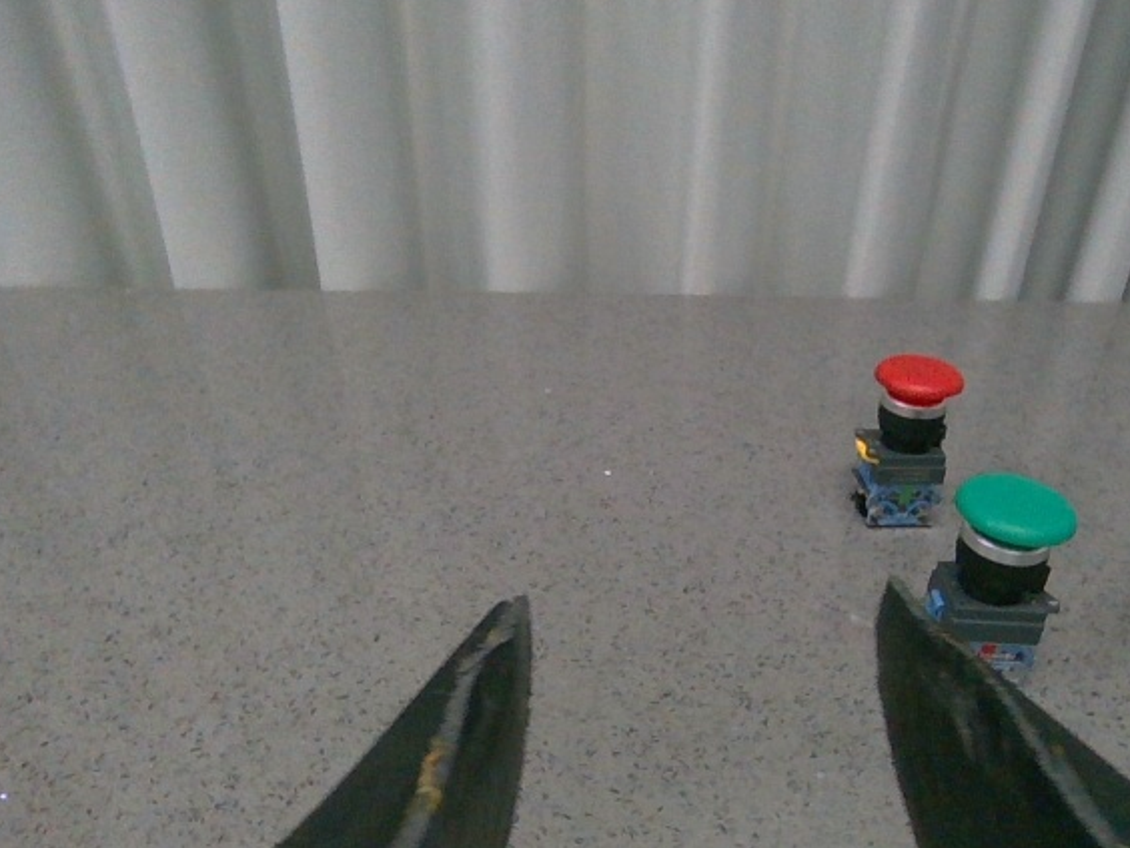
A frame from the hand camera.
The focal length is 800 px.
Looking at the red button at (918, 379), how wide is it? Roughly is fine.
4cm.

